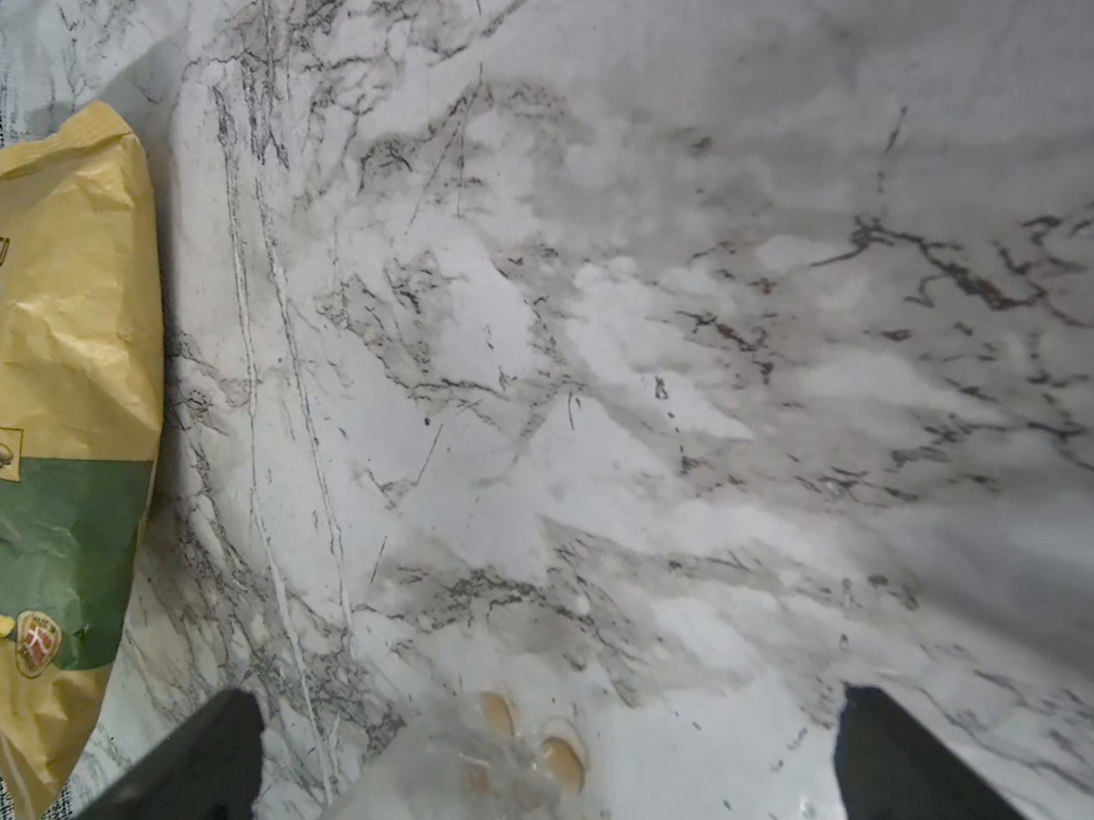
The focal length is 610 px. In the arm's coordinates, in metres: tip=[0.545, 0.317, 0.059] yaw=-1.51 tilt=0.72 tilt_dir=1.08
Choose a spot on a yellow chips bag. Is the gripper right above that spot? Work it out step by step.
Yellow chips bag: at (26, 371)
Going straight down, the gripper lands at: (697, 610)
Offset right in the image ≈ -0.279 m
Offset up in the image ≈ 0.035 m
Image right, in the arm's axes = (cos(yaw), sin(yaw)) = (cos(-1.51), sin(-1.51)) = (0.061, -0.998)
Image up, in the arm's axes = (-sin(yaw), cos(yaw)) = (0.998, 0.061)
Move = offset right · image right + offset up · image up = -0.279 · (0.061, -0.998) + 0.035 · (0.998, 0.061) = (0.018, 0.281) m
New position = tip + move = (0.545, 0.317) + (0.018, 0.281) = (0.563, 0.598) m
Length of the move = √(0.018² + 0.281²) = 0.282 m
Lined up (within 0.02 m)? 0.282 ≥ 0.02, so no
